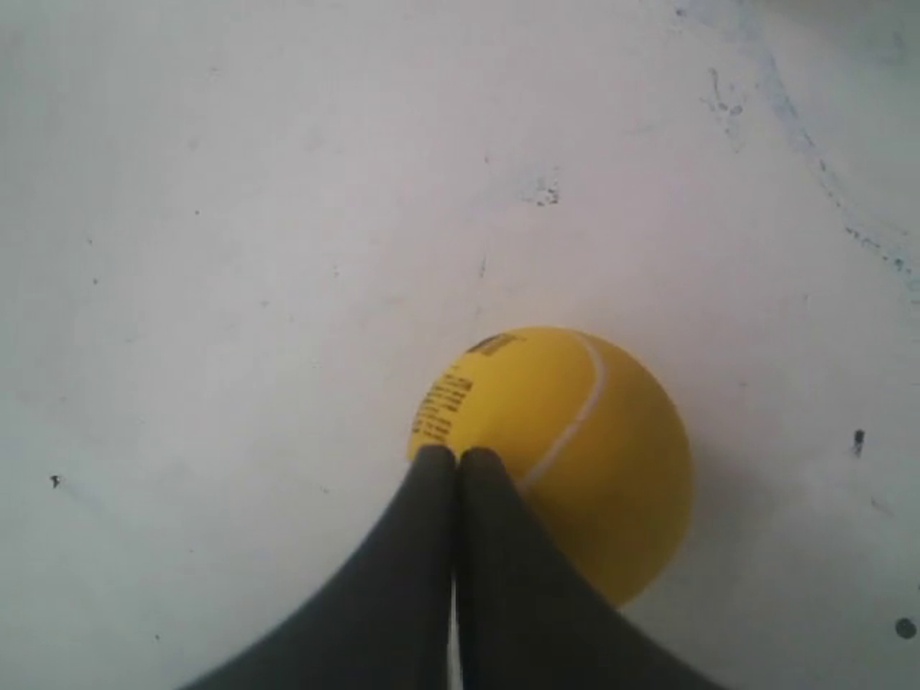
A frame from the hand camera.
Q1. What's the depth to the yellow tennis ball?
a. 0.087 meters b. 0.124 meters
A1. b.

Q2. Do we move right or left to line up with the yellow tennis ball?
a. right b. left
A2. a.

Q3. Need the vertical delta between the gripper's pointing axis and the yellow tennis ball in tool coordinates. Give it in metres.
A3. 0.011 meters up

